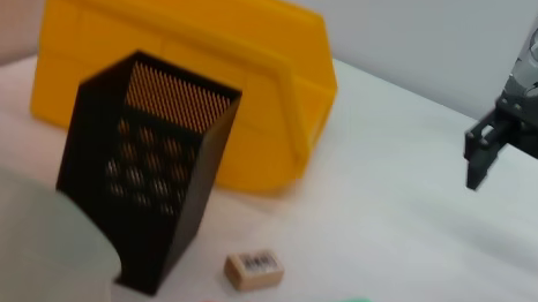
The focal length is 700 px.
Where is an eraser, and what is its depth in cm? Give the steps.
Pixel: (253, 269)
Edge pixels: (224, 274), (281, 267)
Apparent size = √((281 - 224)² + (274 - 267)²) = 57 px
True size ≈ 3.6 cm
Distance from the camera = focal length · true size / apparent size = 700 · 3.6 / 57 = 44.2 cm
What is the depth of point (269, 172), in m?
0.52
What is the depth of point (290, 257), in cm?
48.6
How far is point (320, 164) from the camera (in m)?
0.62
